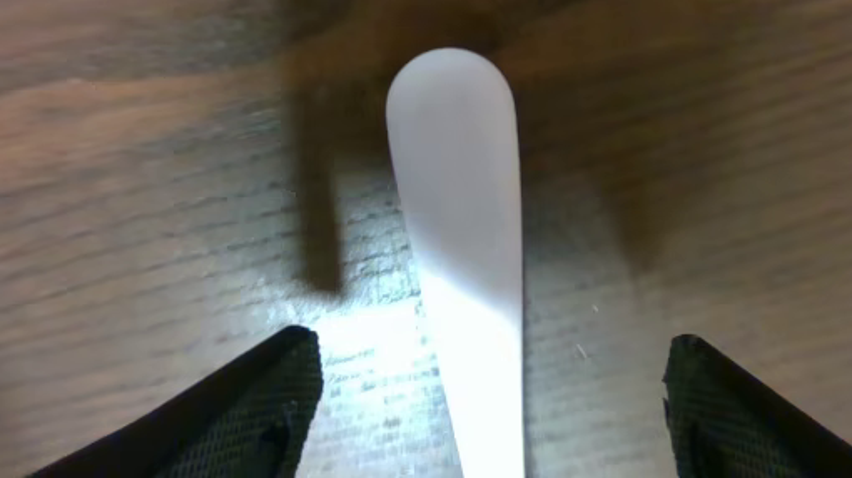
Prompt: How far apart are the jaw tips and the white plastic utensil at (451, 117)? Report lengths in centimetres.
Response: 4.6 centimetres

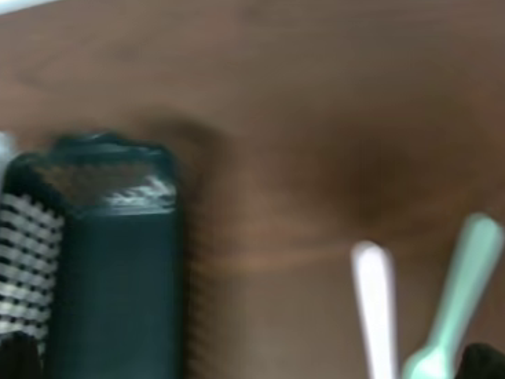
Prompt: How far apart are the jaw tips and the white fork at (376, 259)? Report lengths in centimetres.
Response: 25.3 centimetres

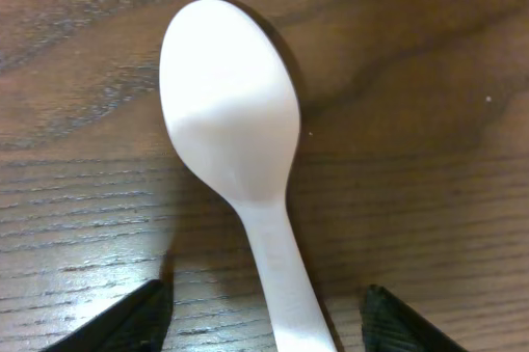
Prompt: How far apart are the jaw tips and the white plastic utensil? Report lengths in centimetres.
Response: 5.8 centimetres

